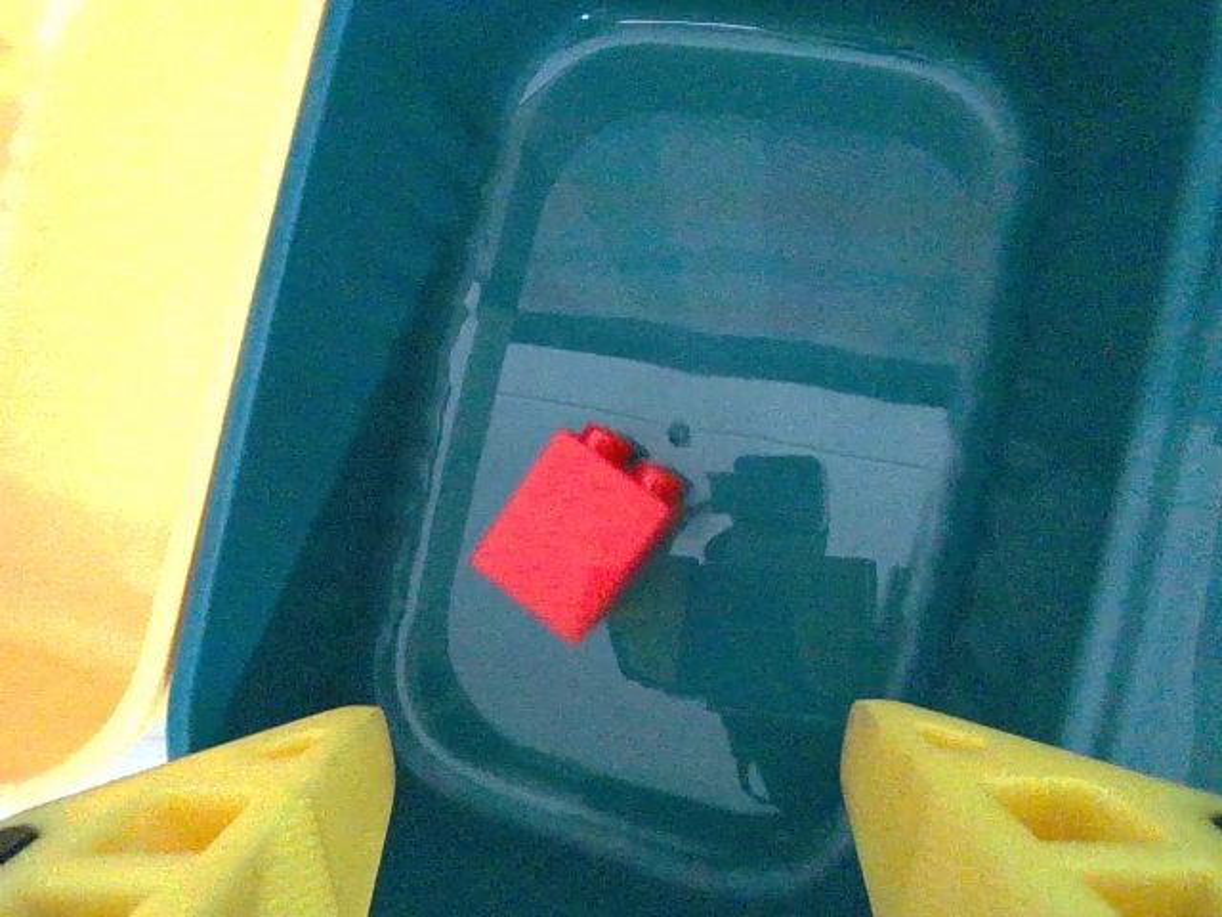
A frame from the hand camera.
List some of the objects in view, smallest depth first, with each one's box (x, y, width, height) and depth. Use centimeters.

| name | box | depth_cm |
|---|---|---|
| red toy brick | [474, 424, 211, 218] | 16.8 |
| dark teal plastic bin | [170, 0, 1052, 915] | 18.7 |
| yellow plastic bin | [0, 0, 325, 812] | 23.4 |

